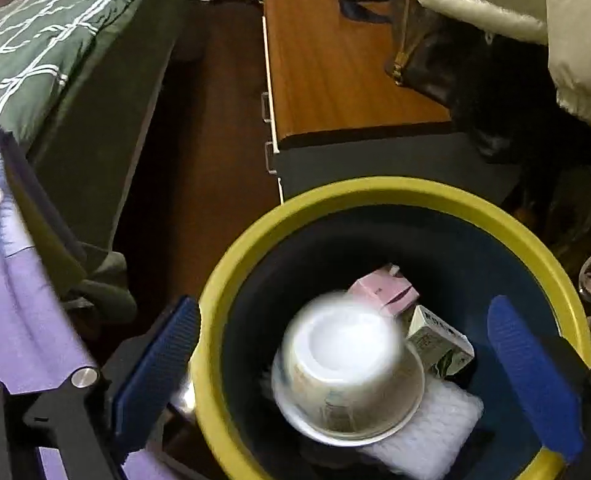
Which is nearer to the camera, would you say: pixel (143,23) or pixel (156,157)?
Closer: pixel (143,23)
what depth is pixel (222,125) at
1.489 meters or so.
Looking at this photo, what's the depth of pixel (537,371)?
Somewhere near 0.076 meters.
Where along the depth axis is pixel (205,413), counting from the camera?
Roughly 0.175 meters.
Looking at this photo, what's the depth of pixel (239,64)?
It's about 1.783 meters away.
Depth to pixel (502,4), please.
Looks like 0.200 meters.
